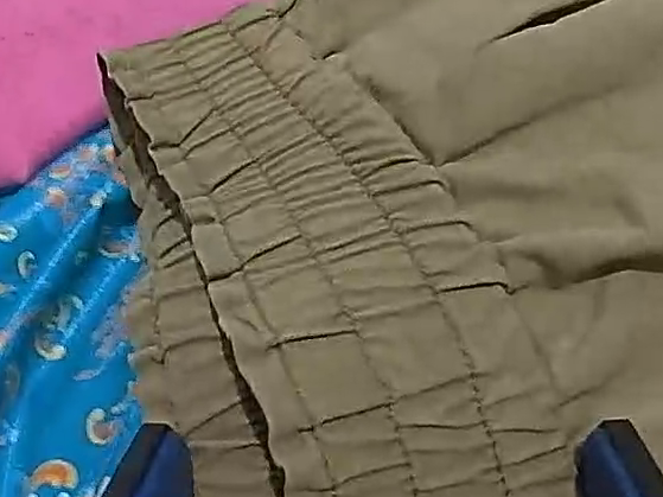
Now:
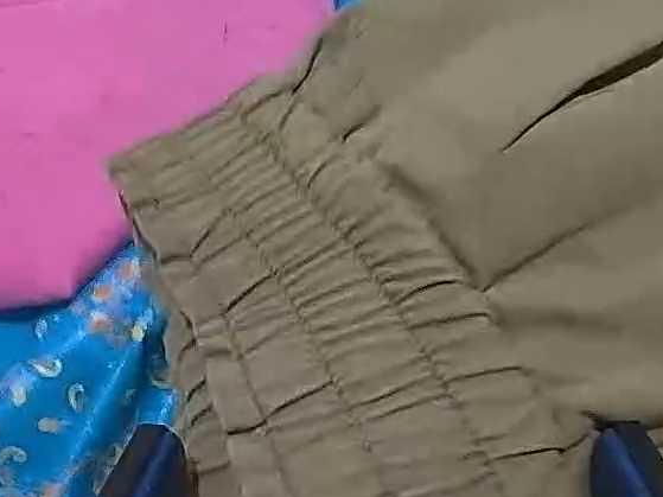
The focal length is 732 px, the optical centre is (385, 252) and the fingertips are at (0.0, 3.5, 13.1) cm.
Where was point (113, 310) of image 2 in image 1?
[69, 187]
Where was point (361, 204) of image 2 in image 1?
[336, 105]
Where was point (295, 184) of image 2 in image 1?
[279, 90]
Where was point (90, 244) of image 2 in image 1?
[49, 137]
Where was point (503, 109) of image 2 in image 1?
[466, 37]
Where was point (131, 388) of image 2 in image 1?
[82, 251]
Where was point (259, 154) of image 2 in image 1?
[247, 65]
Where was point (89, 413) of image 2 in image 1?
[38, 276]
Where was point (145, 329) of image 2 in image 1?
[101, 202]
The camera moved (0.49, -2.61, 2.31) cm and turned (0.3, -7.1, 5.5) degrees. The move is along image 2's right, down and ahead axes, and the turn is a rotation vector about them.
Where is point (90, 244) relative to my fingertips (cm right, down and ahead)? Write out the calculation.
Same point in image 1: (49, 137)
Lens distortion: too large to triangulate
Depth by eye ~ 21.4 cm
Right of the camera ~ -9.1 cm
Down from the camera ~ -0.2 cm
From the fingertips = (right, down, depth) - fingertips = (-9.1, -0.2, 21.4) - (0.0, 3.5, 13.1) = (-9.1, -3.7, 8.3) cm
Between the fingers? no
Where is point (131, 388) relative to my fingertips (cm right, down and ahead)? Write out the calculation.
Same point in image 1: (82, 251)
Lens distortion: noticeable, but triangulation still works here
Corrected for the turn = (82, 251) rotated by (-0.3, 7.1, -5.5) degrees = (185, 278)
Shift in y = 278 - 388 = -110 px
Pixels from centre = 278 - 252 = 26 px
Depth = (focal length * move down - pixels from centre * move ahead) / shift = (732 * (-2.61) - 26 * 2.31) / (-110) = (-1910.52 - 60.06) / (-110) = -1970.58 / (-110) = 17.9 cm
Right of the camera ~ -6.6 cm
Down from the camera ~ 3.5 cm
From the fingertips = (right, down, depth) - fingertips = (-6.6, 3.5, 17.9) - (0.0, 3.5, 13.1) = (-6.6, 0.0, 4.8) cm
Between the fingers? no
